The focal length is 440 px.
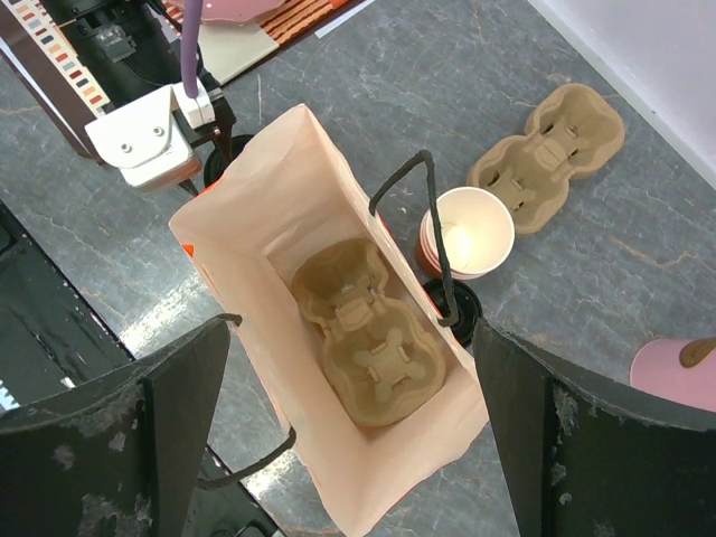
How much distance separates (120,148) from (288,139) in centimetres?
9.6

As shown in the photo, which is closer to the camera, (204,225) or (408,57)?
(204,225)

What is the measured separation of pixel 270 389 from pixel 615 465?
0.205 meters

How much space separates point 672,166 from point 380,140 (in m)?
0.405

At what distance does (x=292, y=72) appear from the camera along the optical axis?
56.4cm

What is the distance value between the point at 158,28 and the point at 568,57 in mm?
551

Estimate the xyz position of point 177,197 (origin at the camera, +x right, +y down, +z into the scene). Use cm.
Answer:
(-21.4, -8.6, 52.2)

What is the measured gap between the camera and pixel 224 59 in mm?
554

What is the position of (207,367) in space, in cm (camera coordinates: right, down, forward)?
(-4.4, 2.9, 12.9)

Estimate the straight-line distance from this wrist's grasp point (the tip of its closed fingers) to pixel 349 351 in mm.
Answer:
290

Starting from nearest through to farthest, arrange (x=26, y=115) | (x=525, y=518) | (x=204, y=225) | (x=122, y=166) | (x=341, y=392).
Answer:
1. (x=525, y=518)
2. (x=122, y=166)
3. (x=204, y=225)
4. (x=341, y=392)
5. (x=26, y=115)

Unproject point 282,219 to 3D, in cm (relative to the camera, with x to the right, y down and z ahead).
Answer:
(-6.8, -4.6, 40.5)

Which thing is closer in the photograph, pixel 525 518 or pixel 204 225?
pixel 525 518

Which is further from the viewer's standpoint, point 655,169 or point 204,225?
point 655,169

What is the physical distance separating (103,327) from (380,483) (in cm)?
37.8

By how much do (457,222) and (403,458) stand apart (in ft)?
0.957

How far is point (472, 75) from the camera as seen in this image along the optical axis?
1.929ft

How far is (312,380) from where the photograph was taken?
356mm

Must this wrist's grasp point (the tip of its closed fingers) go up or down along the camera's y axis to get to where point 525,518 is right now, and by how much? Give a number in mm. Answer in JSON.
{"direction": "down", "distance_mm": 41}

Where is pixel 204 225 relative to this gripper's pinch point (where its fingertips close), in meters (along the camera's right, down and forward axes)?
(-0.097, -0.049, 0.135)

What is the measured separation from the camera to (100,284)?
49.8 centimetres

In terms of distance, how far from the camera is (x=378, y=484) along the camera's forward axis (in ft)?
0.899

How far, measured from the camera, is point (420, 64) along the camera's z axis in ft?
1.914

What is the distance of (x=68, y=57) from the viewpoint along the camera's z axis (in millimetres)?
538

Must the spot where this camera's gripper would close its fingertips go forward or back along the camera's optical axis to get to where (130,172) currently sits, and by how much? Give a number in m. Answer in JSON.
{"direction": "forward", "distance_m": 0.092}

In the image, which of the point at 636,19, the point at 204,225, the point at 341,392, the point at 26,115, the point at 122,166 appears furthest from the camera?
the point at 636,19

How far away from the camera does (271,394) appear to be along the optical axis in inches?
9.78
